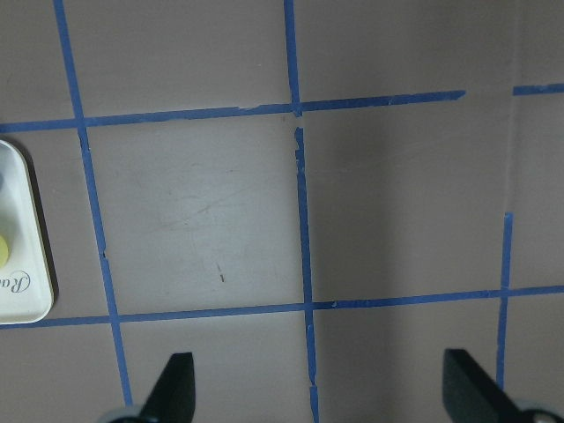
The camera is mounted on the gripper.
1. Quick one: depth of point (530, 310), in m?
0.509 meters
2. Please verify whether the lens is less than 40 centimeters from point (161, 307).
No
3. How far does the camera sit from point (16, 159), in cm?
45.8 centimeters
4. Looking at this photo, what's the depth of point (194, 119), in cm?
45.3 centimeters
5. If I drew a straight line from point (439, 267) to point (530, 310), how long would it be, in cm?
13.4 centimeters
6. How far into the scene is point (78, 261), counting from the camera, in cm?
49.1 centimeters
